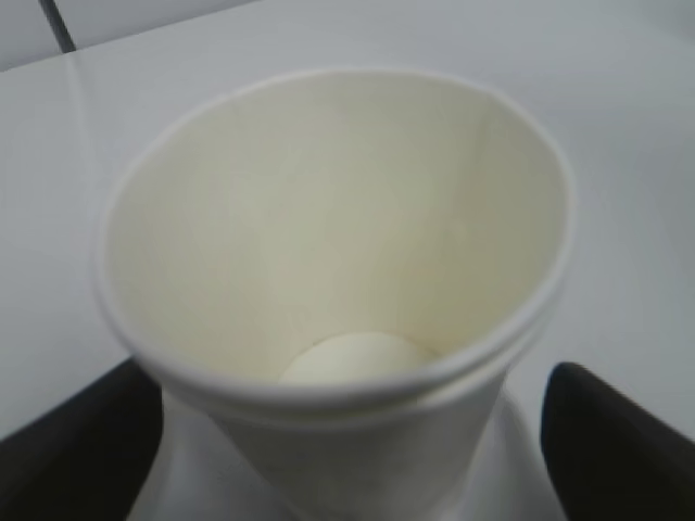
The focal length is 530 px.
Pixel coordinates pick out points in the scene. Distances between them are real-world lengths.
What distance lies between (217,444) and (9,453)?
0.085m

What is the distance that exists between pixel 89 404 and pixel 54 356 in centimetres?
10.3

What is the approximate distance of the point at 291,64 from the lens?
1.067 ft

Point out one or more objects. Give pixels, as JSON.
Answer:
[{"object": "cup", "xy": [338, 250]}]

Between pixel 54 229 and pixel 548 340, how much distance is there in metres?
0.199

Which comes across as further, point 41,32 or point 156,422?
point 41,32

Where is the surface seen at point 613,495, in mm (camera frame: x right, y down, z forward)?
(46, 43, 93)

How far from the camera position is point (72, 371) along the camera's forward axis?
177 mm

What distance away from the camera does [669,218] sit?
0.211 metres

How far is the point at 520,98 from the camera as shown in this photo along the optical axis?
0.280 m

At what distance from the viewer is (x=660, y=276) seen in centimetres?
19.1

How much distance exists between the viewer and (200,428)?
16.1cm

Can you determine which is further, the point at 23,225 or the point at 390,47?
the point at 390,47

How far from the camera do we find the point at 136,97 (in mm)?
305

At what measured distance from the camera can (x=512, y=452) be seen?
0.152 m

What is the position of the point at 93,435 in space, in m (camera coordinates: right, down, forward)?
(-0.043, 0.033, 0.091)

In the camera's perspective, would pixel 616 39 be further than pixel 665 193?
Yes

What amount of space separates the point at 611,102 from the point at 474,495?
212 millimetres
